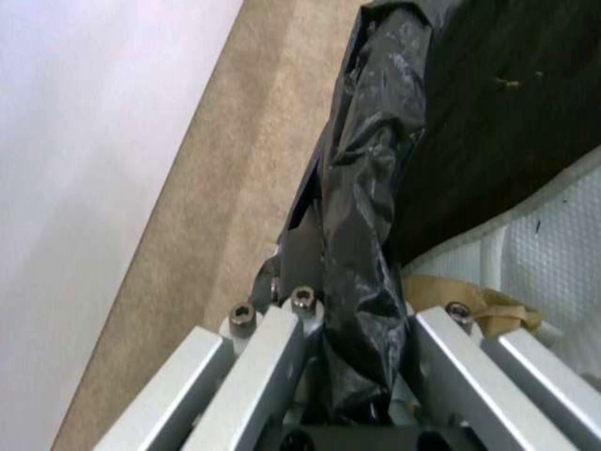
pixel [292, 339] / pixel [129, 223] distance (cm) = 46.2
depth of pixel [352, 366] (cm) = 8.5
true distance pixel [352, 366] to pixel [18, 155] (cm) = 31.5
